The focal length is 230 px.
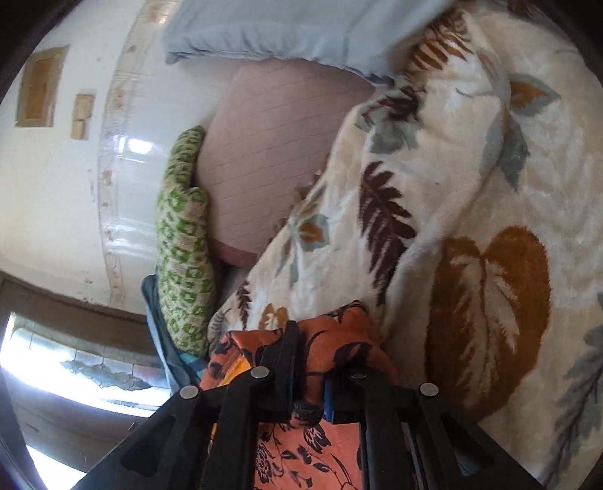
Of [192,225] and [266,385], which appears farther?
[192,225]

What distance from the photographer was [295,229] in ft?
1.114

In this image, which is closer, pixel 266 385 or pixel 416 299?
pixel 266 385

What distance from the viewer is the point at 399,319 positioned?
175mm

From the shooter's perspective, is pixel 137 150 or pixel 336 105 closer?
pixel 336 105

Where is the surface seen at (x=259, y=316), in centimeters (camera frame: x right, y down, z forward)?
(-8.6, 9.5, 42.1)

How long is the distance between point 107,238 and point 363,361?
1.159 meters

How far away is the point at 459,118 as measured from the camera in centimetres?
13.5

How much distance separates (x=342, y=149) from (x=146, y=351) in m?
1.349

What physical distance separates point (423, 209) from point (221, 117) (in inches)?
16.43

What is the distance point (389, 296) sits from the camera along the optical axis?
0.591 ft

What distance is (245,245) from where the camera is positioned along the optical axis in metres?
0.516

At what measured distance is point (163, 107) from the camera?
0.465m

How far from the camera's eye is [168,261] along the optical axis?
18.34 inches

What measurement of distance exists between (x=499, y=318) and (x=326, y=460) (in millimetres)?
165

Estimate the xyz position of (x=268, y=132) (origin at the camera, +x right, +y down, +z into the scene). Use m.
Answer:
(-0.063, -0.224, 0.341)

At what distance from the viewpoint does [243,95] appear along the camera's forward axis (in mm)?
319

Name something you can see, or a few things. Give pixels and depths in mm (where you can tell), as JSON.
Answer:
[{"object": "blanket", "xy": [471, 189], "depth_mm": 129}, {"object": "window", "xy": [57, 358]}]
